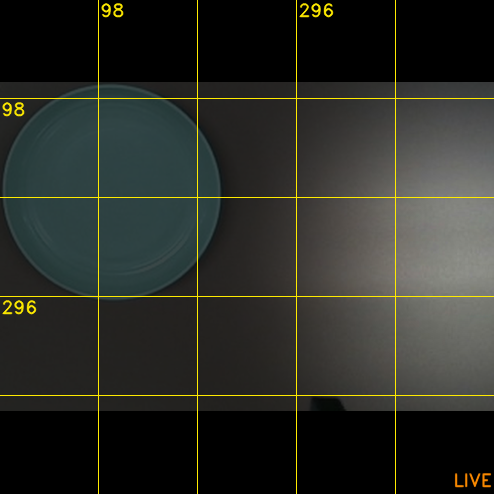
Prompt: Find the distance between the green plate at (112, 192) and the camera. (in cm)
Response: 55.6 centimeters

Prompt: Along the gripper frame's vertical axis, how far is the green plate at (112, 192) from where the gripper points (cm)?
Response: 1.6 centimeters up

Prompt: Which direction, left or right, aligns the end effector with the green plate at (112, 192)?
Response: left

